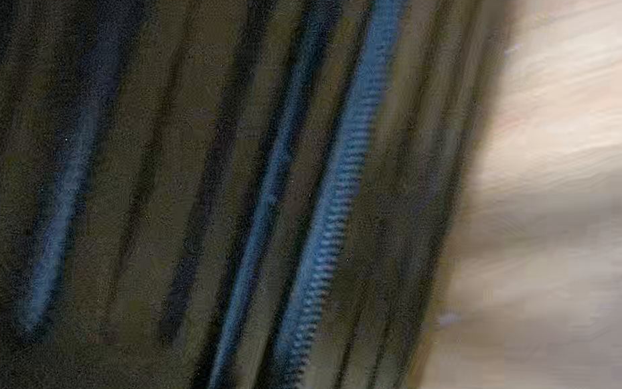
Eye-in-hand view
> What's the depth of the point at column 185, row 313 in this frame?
9.0 cm.
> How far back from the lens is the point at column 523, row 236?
17.5 cm.
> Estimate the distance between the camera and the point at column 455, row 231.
19.2 cm.
